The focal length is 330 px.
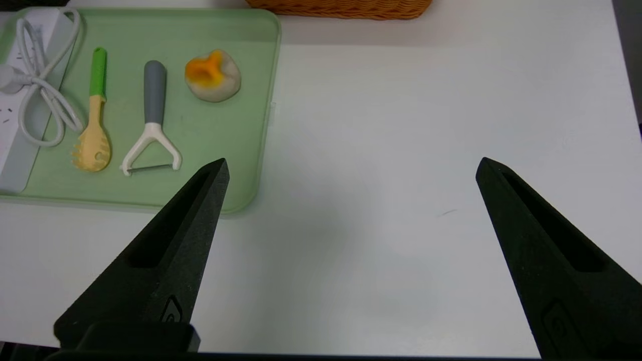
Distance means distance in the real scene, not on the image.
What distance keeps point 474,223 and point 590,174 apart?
13.2cm

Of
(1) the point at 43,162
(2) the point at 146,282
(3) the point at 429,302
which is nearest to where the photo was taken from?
(2) the point at 146,282

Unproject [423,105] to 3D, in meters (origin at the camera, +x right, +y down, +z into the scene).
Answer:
(0.113, -0.088, 0.369)

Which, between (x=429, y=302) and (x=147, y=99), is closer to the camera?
(x=429, y=302)

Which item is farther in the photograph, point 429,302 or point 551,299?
point 429,302

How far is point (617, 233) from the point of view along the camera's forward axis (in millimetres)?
311

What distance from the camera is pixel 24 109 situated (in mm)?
366

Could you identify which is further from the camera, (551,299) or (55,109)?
(55,109)

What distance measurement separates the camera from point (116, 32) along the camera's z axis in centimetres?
43.3

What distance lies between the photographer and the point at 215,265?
33.2cm

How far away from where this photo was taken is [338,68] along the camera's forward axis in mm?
392

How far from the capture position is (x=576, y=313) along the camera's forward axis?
69 millimetres

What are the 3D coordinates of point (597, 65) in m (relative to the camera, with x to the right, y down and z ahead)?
(0.312, -0.134, 0.367)

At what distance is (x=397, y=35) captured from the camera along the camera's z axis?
0.400 meters

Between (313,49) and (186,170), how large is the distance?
0.211 m

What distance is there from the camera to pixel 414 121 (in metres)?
0.364

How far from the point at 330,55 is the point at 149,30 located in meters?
0.247

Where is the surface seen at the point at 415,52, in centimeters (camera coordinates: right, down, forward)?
(11.1, -15.6, 39.1)

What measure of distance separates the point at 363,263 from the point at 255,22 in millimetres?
330

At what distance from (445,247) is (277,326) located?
0.592 ft

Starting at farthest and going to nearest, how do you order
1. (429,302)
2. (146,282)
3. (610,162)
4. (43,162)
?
1. (43,162)
2. (610,162)
3. (429,302)
4. (146,282)

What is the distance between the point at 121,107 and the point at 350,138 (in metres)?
0.283

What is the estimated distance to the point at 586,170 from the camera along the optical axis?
332 mm
